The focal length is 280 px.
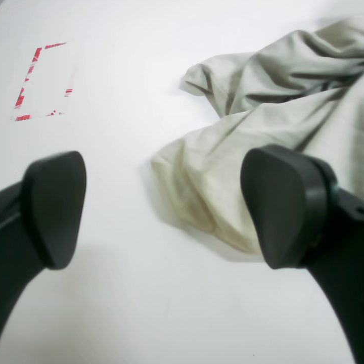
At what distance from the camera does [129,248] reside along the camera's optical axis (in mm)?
218

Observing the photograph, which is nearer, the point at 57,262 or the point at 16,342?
the point at 57,262

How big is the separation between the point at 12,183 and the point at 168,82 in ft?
0.639

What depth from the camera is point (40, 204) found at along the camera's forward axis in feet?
0.253

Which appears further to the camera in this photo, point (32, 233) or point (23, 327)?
point (23, 327)

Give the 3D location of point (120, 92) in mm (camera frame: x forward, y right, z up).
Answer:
(304, -68, 99)

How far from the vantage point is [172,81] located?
29.4 cm

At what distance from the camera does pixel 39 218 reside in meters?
0.077

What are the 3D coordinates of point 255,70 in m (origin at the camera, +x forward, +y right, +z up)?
(0.223, 0.059, 0.090)

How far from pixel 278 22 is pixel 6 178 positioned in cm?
33.5

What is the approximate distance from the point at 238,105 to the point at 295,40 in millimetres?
61

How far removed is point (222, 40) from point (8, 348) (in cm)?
35.0

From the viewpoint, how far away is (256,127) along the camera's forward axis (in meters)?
0.190

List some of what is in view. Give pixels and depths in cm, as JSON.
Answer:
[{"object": "rectangle", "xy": [42, 80], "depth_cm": 35.1}]

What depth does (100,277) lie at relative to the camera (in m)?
0.213

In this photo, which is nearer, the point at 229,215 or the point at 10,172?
the point at 229,215

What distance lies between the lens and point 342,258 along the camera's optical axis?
0.236 ft

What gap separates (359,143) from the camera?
0.173 metres
